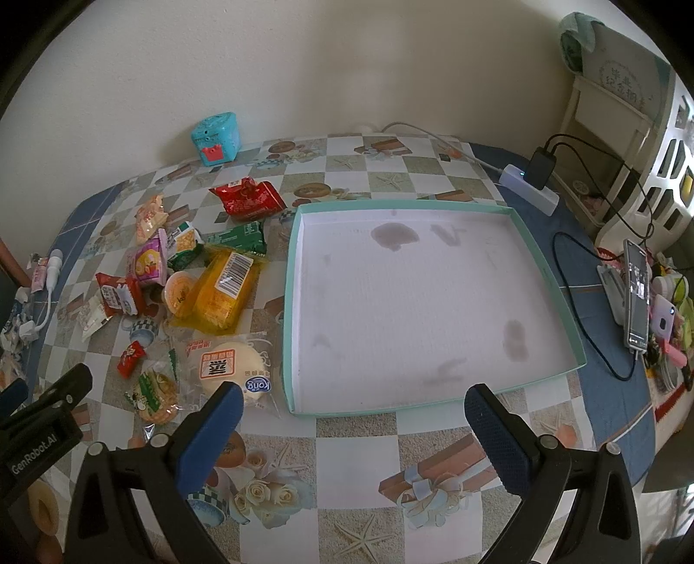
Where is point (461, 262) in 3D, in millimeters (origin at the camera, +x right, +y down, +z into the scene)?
(127, -51, 289)

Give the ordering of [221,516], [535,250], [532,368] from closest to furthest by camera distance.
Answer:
[221,516] → [532,368] → [535,250]

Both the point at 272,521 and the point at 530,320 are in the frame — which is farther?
the point at 530,320

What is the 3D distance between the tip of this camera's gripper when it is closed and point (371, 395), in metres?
0.096

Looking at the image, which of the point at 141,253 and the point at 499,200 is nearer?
the point at 141,253

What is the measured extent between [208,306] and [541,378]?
0.331 m

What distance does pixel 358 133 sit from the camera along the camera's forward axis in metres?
0.447

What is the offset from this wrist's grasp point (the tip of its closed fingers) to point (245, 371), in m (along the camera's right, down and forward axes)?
(-0.080, 0.011, 0.053)

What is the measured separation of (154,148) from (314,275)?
557 millimetres

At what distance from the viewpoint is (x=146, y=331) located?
24.5 cm

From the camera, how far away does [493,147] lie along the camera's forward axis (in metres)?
0.478

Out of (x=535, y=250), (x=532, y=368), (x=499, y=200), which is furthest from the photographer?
(x=499, y=200)

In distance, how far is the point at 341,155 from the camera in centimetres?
41.6

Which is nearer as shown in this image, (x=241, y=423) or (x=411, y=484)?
(x=411, y=484)

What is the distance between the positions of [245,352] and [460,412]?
188mm

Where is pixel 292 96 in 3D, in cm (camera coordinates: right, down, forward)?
(-11.5, -40.4, 38.8)

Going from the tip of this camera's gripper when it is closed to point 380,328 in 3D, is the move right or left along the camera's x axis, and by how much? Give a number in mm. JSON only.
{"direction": "right", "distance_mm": 25}

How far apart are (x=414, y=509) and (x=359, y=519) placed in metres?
0.043

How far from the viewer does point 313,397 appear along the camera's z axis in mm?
215

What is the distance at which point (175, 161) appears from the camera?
452 millimetres

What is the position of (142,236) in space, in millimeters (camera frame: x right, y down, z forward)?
(-311, -104, 298)

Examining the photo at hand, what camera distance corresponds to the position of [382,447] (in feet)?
0.640

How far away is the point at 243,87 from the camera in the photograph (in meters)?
0.354

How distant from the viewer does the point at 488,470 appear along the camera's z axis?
17.5 centimetres

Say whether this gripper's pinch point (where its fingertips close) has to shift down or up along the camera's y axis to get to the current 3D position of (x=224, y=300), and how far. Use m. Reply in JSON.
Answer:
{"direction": "up", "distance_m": 0.041}

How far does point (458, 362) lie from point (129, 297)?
36.1 centimetres

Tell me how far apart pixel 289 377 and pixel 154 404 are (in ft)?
0.449
